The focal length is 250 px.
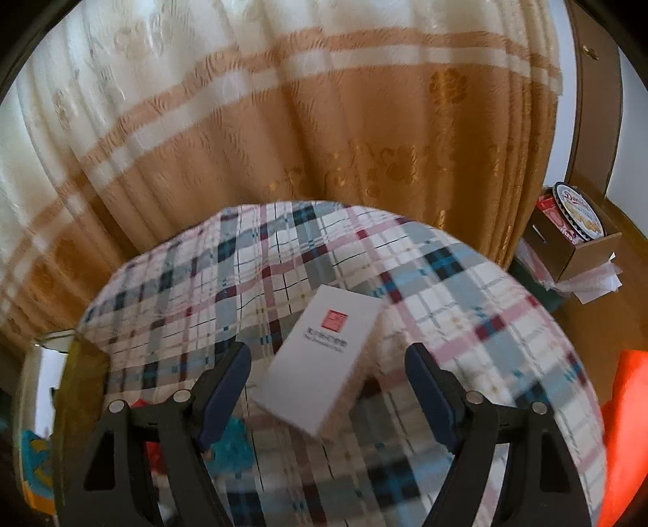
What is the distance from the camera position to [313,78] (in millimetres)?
225

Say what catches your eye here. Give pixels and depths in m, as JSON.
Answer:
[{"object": "flat white cardboard box", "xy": [320, 363], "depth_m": 0.114}]

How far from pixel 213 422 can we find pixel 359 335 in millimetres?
76

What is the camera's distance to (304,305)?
167 mm

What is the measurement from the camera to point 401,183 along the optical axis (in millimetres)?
429

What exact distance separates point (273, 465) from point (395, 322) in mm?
109

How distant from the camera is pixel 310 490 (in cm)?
9.3

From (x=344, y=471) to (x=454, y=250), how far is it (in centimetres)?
15.4

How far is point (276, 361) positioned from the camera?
12.0 centimetres

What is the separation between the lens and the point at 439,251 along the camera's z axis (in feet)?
0.529

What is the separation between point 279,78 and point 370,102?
155mm

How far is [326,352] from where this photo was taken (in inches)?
4.59

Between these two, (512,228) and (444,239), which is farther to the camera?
(512,228)

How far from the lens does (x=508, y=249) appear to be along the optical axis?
54.7 centimetres

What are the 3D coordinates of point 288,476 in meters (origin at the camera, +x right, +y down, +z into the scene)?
(-0.020, 0.104, 0.100)

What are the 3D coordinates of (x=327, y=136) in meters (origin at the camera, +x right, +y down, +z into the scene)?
(0.001, -0.188, 0.288)

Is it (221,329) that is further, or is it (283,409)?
(221,329)

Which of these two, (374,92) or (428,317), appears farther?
(374,92)
